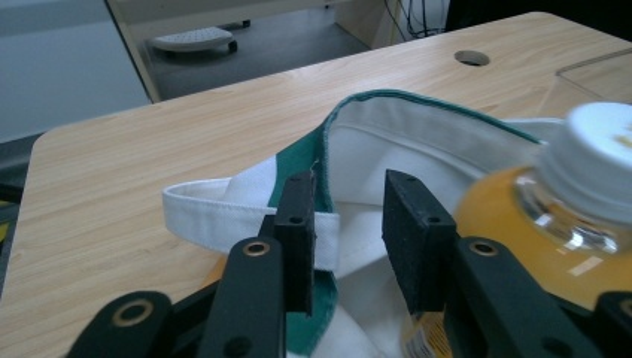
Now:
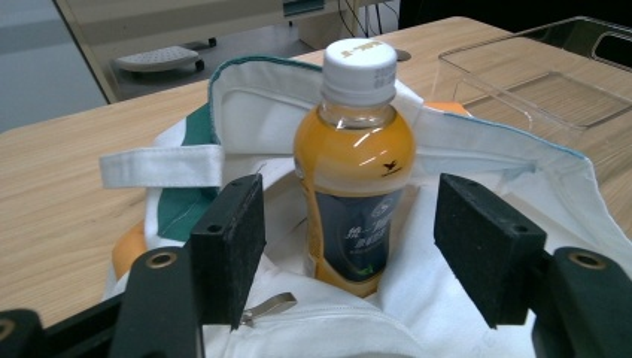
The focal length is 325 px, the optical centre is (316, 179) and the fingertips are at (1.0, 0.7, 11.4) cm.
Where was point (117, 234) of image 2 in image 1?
[174, 272]
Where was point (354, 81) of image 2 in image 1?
[622, 190]
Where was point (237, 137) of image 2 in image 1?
[336, 183]
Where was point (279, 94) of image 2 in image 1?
[402, 137]
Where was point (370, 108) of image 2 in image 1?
[613, 225]
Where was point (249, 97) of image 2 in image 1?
[358, 136]
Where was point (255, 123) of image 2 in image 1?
[362, 167]
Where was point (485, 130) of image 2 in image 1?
out of view
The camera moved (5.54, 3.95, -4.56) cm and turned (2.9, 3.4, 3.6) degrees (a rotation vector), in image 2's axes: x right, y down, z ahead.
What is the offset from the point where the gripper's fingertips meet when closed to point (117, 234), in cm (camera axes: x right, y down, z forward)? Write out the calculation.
Same point in image 1: (174, 272)
Lens distortion: small
Corrected for the turn = (174, 272) rotated by (-2.9, -3.4, -3.6) degrees = (155, 303)
Shift in y = 303 - 234 = 69 px
Pixels from centre = 303 - 179 = 124 px
Depth = (focal length * move down - pixels from centre * move ahead) / shift = (325 * 3.95 - 124 * (-4.56)) / 69 = (1283.75 - (-565.44)) / 69 = 1849.19 / 69 = 26.8 cm
Right of the camera: about -16.7 cm
Down from the camera: about 4.6 cm
Offset = (right, down, depth) - fingertips = (-16.7, 4.6, 26.8) - (1.0, 0.7, 11.4) = (-17.7, 3.9, 15.4) cm
Between the fingers? no
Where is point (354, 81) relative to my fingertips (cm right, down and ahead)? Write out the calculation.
Same point in image 1: (622, 190)
Lens distortion: small
Corrected for the turn = (622, 190) rotated by (-2.9, -3.4, -3.6) degrees = (588, 188)
Shift in x = 588 - 354 = 234 px
Pixels from centre = 588 - 316 = 272 px
Depth = (focal length * move right - pixels from centre * move ahead) / shift = (325 * 5.54 - 272 * (-4.56)) / 234 = (1800.5 - (-1240.32)) / 234 = 3040.82 / 234 = 13.0 cm
Right of the camera = (x - centre x) * depth / focal length = (354 - 316) * 13.0 / 325 = 1.5 cm
Down from the camera = (y - centre y) * depth / focal length = (81 - 179) * 13.0 / 325 = -3.9 cm
Offset = (right, down, depth) - fingertips = (1.5, -3.9, 13.0) - (1.0, 0.7, 11.4) = (0.5, -4.6, 1.6) cm
Between the fingers? no
